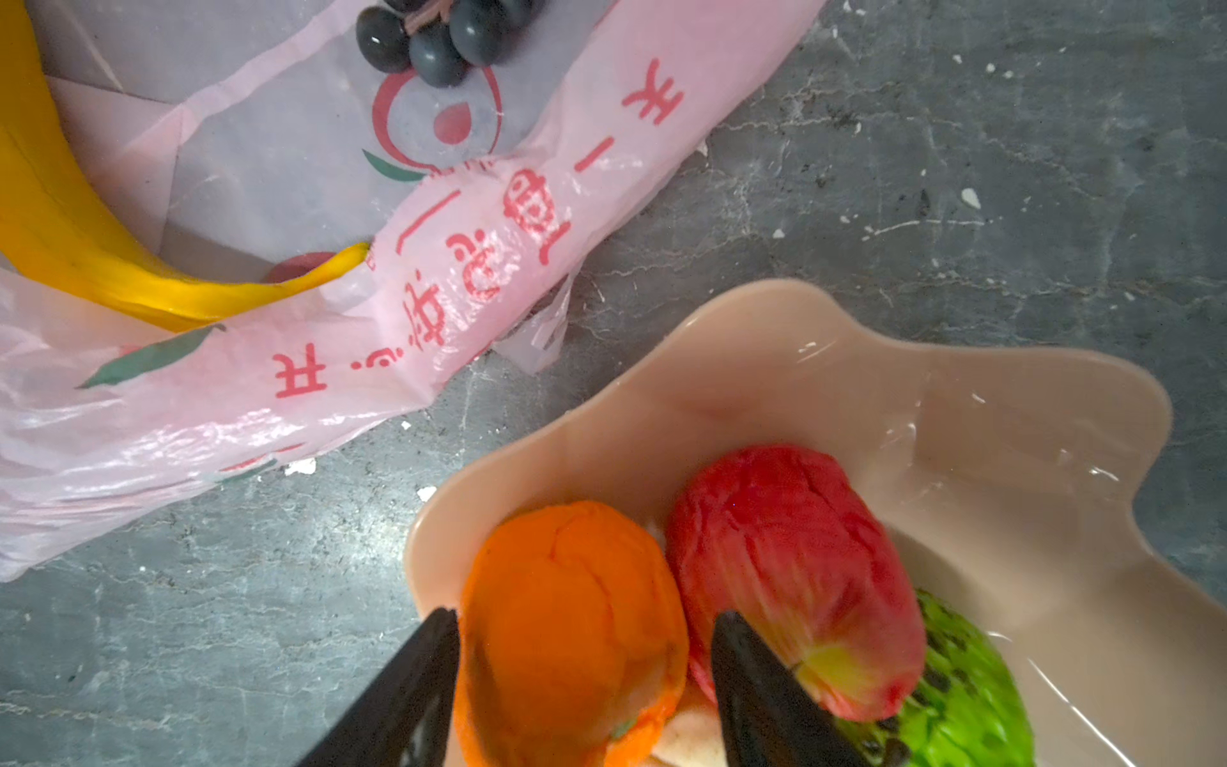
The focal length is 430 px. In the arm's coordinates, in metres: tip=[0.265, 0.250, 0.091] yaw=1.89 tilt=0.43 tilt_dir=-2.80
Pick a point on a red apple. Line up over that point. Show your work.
Red apple: pixel (790, 564)
Spot straight below the gripper: (584, 507)
Error right in the image ~ 0.050 m
Error up in the image ~ 0.010 m (as if seen from straight overhead; perspective puts the point's pixel below the landing spot)
Image right, in the arm's axes = (cos(yaw), sin(yaw)) = (cos(1.89), sin(1.89)) = (-0.314, 0.949)
Image up, in the arm's axes = (-sin(yaw), cos(yaw)) = (-0.949, -0.314)
Move = error right * image right + error up * image up = 0.050 * (-0.314, 0.949) + 0.010 * (-0.949, -0.314) = (-0.025, 0.044) m
Goal = tip + move = (0.265, 0.250) + (-0.025, 0.044) = (0.240, 0.294) m
Distance to move = sqrt((-0.025)**2 + 0.044**2) = 0.051 m
Lined up before the move (within 0.02 m)? 0.051 >= 0.02, so no
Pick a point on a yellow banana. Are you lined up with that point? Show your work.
Yellow banana: pixel (100, 266)
Spot straight below the gripper: (584, 507)
Error right in the image ~ -0.160 m
Error up in the image ~ 0.087 m
Image right, in the arm's axes = (cos(yaw), sin(yaw)) = (cos(1.89), sin(1.89)) = (-0.314, 0.949)
Image up, in the arm's axes = (-sin(yaw), cos(yaw)) = (-0.949, -0.314)
Move = error right * image right + error up * image up = -0.160 * (-0.314, 0.949) + 0.087 * (-0.949, -0.314) = (-0.032, -0.179) m
Goal = tip + move = (0.265, 0.250) + (-0.032, -0.179) = (0.233, 0.071) m
Distance to move = sqrt((-0.032)**2 + (-0.179)**2) = 0.182 m
Lined up (within 0.02 m)? 0.182 >= 0.02, so no
